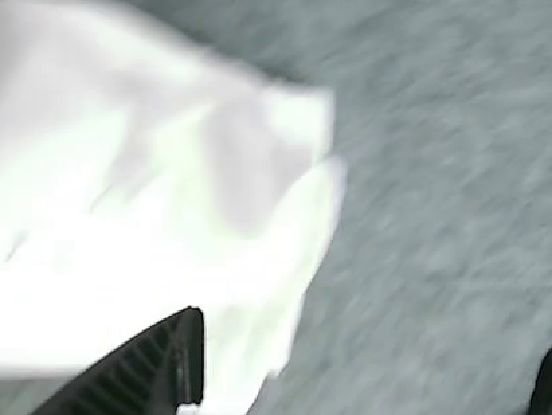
Who's closer to the camera, the spot at pixel (137,390) or the spot at pixel (494,124)? The spot at pixel (137,390)
distance camera the spot at pixel (44,387)
No need to be exact. 25 centimeters
How much more remote from the camera is the spot at pixel (461,210) than the spot at pixel (284,122)? No need to be exact. 3 centimeters
